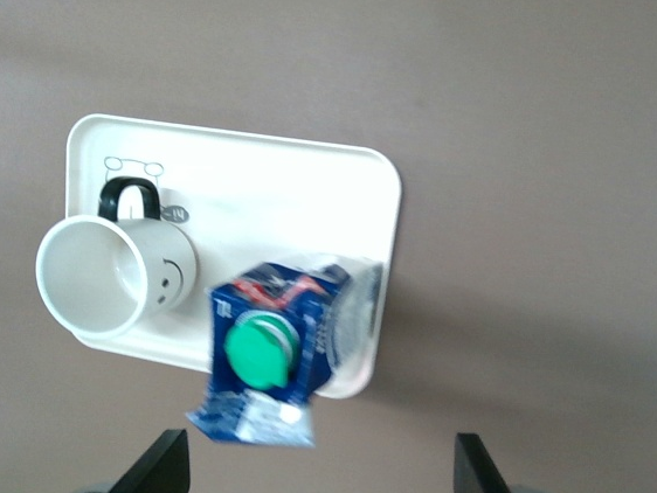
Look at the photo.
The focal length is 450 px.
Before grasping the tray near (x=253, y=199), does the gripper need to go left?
yes
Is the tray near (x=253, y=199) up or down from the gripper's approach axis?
up
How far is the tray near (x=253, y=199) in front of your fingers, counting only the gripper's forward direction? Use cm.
25.0 cm
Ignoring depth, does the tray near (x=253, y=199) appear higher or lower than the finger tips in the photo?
higher
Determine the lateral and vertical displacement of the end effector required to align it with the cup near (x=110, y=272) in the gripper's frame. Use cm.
21.3 cm left, 3.7 cm up
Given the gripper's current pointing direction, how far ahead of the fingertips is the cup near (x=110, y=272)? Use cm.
25.8 cm
